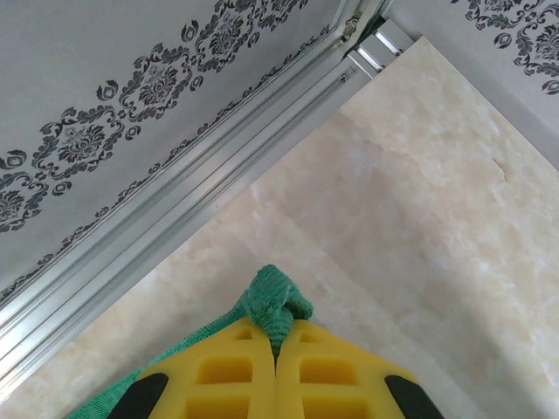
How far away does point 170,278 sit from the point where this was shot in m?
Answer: about 0.265m
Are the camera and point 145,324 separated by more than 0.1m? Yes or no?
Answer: yes
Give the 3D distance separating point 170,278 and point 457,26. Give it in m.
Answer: about 0.341m
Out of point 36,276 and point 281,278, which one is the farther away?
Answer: point 36,276
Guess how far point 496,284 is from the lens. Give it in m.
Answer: about 0.300m
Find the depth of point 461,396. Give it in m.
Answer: about 0.277m
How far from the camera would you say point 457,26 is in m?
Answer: about 0.317m
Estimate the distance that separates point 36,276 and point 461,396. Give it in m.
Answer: about 0.369m
